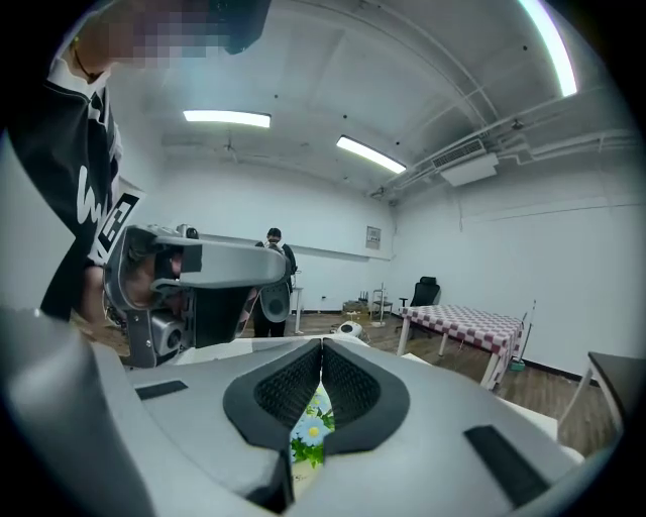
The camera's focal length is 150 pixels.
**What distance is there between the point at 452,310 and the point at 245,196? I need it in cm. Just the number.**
387

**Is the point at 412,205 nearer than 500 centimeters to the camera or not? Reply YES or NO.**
YES

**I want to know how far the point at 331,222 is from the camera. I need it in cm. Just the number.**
340

